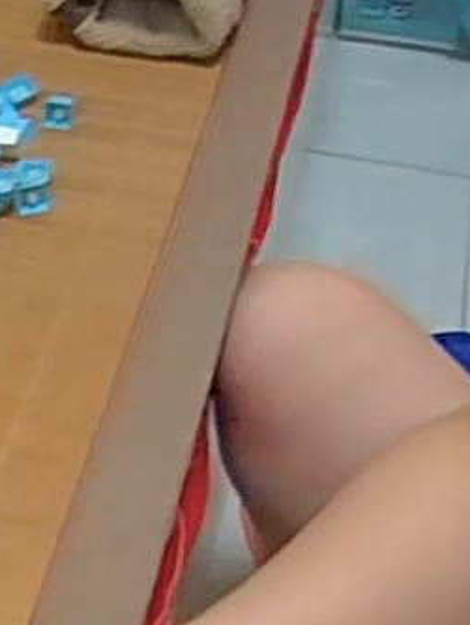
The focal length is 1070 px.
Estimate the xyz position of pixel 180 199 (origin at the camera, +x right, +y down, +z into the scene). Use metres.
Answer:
(-0.032, -0.066, 0.616)

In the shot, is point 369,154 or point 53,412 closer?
point 53,412

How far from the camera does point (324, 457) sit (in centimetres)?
59.2

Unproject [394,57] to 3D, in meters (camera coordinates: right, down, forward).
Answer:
(0.218, -0.349, 1.429)

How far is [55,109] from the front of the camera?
65.8 centimetres

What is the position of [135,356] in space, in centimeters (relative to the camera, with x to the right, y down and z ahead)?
(-5.1, 2.2, 55.2)

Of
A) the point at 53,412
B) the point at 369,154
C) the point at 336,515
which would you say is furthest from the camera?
the point at 369,154

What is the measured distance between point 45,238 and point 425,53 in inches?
38.23

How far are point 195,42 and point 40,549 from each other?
34.4 centimetres

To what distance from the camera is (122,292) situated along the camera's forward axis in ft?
1.93

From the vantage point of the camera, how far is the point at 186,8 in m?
0.67

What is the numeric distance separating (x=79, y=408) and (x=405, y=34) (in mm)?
1040

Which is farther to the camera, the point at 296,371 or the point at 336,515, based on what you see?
the point at 296,371

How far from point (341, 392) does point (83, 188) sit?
19.1 cm

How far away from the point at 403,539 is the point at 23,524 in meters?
0.20

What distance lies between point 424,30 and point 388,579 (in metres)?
1.18

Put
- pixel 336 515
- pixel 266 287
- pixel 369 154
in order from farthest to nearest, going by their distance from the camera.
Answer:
pixel 369 154 → pixel 266 287 → pixel 336 515

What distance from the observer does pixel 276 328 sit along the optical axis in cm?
56.7

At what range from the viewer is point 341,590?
0.37 metres

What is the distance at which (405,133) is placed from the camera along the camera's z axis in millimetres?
1350

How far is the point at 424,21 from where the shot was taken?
1.42 m

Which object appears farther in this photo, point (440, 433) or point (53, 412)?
point (53, 412)

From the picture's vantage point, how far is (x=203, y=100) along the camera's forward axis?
0.68m
